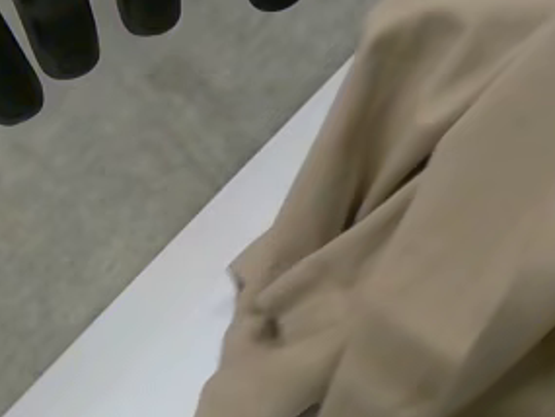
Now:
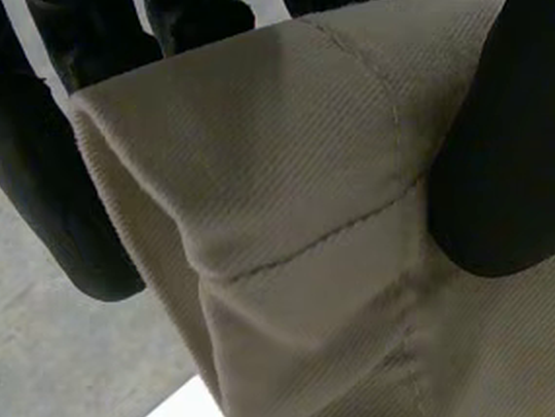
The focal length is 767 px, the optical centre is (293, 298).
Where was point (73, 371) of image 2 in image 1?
[50, 252]
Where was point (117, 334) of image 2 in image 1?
[89, 214]
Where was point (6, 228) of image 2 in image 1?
out of view
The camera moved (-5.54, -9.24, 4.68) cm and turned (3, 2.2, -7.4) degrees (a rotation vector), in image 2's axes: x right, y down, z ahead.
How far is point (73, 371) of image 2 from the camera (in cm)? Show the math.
Match in image 1: (50, 252)
Lens distortion: small
With the camera's turn undone = (50, 252) rotated by (-3, -2.2, 7.4) degrees = (23, 259)
Disparity in y = 259 − 371 = -112 px
Pixels from centre = 259 − 298 = -39 px
Depth = (focal length × move down − pixels from centre × move ahead) / disparity = (767 × (-9.24) − (-39) × 4.68) / (-112) = (-7087.08 − (-182.52)) / (-112) = -6904.56 / (-112) = 61.6 cm
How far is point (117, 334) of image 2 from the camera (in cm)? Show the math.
Match in image 1: (89, 214)
Lens distortion: small
With the camera's turn undone = (89, 214) rotated by (-3, -2.2, 7.4) degrees = (68, 226)
Disparity in y = 226 − 334 = -108 px
Pixels from centre = 226 − 298 = -72 px
Depth = (focal length × move down − pixels from centre × move ahead) / disparity = (767 × (-9.24) − (-72) × 4.68) / (-108) = (-7087.08 − (-336.96)) / (-108) = -6750.12 / (-108) = 62.5 cm
